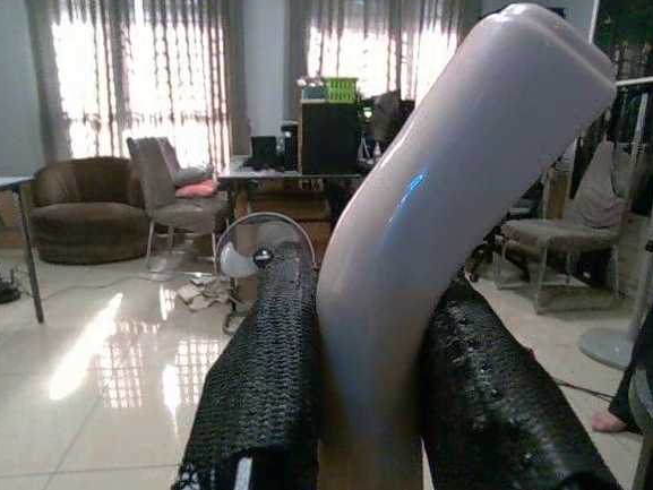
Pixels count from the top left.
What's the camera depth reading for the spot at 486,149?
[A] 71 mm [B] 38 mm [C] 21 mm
A
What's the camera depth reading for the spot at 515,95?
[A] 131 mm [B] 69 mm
B
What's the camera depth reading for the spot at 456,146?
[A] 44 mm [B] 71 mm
B
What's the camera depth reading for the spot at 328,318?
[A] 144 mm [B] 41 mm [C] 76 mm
C
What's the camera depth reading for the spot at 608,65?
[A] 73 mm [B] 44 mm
A
